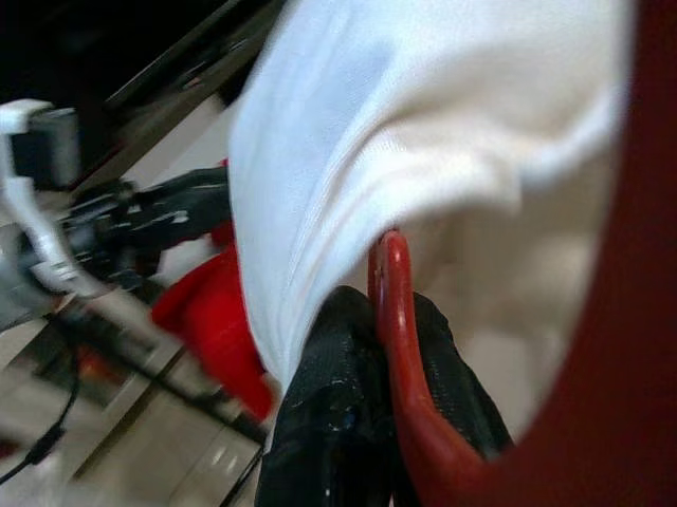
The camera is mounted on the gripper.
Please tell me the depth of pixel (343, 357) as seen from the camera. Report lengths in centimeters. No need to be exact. Around 7 centimeters
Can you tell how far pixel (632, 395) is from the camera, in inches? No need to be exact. Around 4 inches
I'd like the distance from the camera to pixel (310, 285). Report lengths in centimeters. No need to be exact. Around 9 centimeters
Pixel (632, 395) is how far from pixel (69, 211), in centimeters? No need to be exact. Around 29 centimeters
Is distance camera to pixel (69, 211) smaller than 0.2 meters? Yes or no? No
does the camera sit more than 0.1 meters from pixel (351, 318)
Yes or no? No
